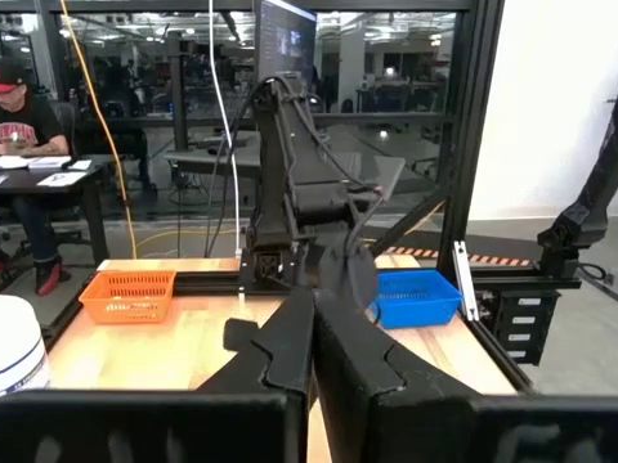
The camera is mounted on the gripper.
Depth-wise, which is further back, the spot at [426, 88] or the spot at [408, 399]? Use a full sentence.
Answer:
Of the spot at [426, 88] and the spot at [408, 399], the one with the larger depth is the spot at [426, 88].
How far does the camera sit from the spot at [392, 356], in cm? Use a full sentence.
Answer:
The depth of the spot at [392, 356] is 6.9 cm.
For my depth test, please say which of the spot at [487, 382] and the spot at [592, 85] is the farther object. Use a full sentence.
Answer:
Between the spot at [487, 382] and the spot at [592, 85], the object deeper in the scene is the spot at [592, 85].
